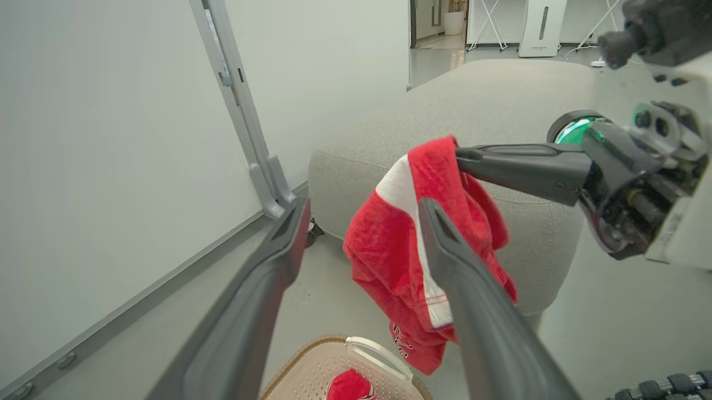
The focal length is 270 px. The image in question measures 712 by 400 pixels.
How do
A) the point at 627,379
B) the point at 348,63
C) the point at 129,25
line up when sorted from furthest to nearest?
the point at 348,63
the point at 129,25
the point at 627,379

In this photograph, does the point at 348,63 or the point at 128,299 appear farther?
the point at 348,63

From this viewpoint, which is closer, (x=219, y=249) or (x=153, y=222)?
(x=153, y=222)

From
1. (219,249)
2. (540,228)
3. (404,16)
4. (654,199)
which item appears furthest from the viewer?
(404,16)

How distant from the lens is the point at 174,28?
1.901 feet

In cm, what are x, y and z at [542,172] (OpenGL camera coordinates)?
(9.7, 1.0, -13.9)

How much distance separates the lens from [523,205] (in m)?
0.399

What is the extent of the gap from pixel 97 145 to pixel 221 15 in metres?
0.407

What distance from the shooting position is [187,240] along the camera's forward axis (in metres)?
0.716

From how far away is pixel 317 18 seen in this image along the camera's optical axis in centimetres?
86.1

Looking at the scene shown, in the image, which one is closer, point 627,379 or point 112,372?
point 627,379

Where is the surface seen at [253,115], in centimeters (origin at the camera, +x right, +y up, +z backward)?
(-29.3, 22.0, -78.3)

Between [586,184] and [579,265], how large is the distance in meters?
0.723

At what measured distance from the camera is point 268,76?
0.785 meters

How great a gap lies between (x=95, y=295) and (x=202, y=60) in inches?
23.10

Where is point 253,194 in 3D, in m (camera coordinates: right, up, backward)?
(-0.317, -0.008, -0.849)

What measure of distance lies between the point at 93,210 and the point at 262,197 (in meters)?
0.405

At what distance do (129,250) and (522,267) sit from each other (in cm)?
80.3

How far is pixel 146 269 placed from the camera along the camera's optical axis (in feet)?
2.134

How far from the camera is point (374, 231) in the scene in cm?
17.9

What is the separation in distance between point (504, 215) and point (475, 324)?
0.395 meters

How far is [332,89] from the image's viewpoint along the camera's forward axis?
999 millimetres

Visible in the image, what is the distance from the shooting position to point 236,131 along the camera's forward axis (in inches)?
29.66
